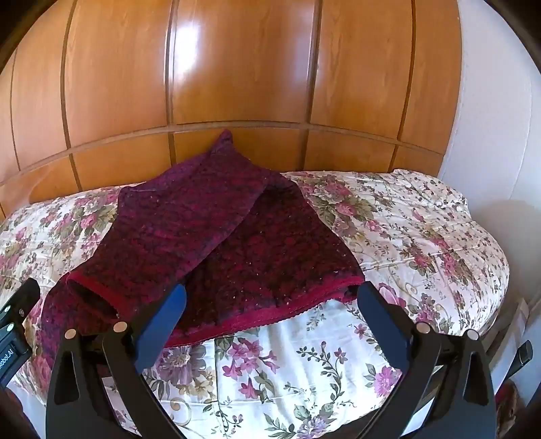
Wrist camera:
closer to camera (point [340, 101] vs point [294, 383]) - point [294, 383]
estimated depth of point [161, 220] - 28.6 cm
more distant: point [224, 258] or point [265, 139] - point [265, 139]
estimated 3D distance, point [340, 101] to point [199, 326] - 66.1 cm
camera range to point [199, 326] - 18.7 cm
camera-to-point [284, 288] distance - 23.4 cm
